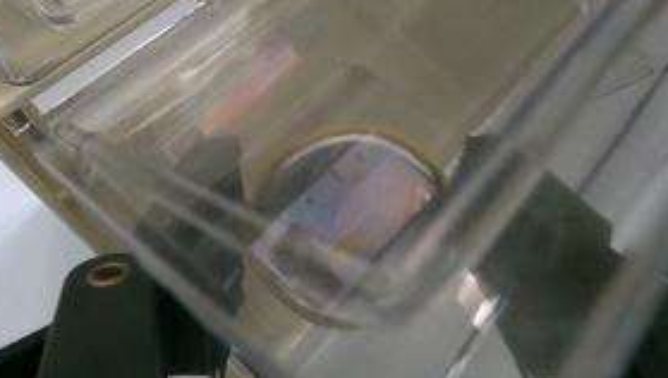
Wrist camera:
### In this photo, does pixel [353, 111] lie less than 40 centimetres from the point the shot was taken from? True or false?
True.

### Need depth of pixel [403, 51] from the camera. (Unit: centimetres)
Approx. 24.8 centimetres.

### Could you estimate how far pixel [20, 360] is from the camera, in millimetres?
Approx. 60 millimetres.

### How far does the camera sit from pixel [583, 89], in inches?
Approx. 9.4 inches.

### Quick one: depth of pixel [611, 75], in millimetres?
Approx. 242 millimetres.

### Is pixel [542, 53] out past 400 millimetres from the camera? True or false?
False.

